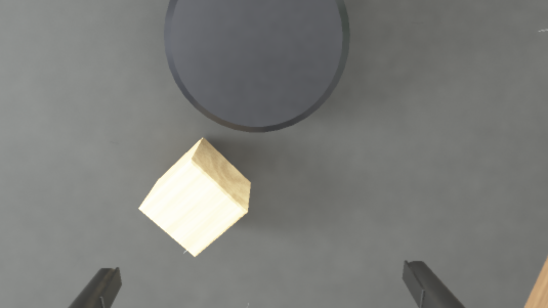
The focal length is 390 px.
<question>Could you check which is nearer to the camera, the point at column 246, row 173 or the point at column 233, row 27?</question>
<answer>the point at column 233, row 27</answer>
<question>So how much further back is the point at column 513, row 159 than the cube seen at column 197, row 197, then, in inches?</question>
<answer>approximately 1.5 in</answer>
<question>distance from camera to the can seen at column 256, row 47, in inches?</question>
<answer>approximately 6.9 in</answer>
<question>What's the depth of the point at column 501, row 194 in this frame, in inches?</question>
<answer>approximately 9.5 in</answer>
